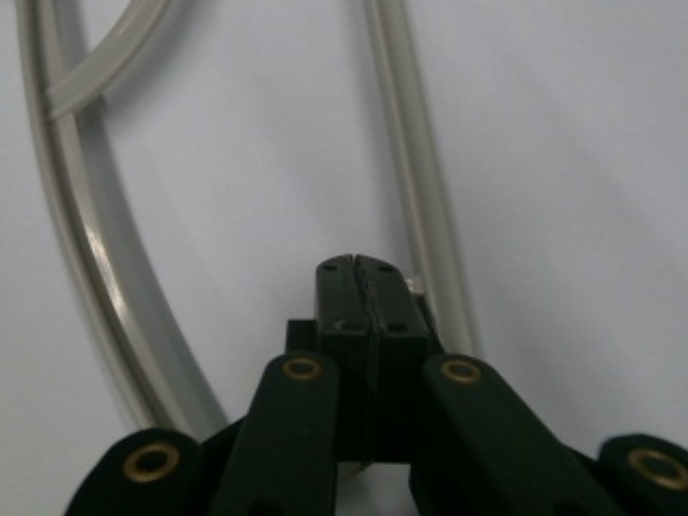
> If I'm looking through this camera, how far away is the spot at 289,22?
Roughly 0.146m
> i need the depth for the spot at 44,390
Roughly 0.121m
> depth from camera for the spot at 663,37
Roughly 0.151m
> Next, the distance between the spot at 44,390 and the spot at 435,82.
Roughly 0.143m
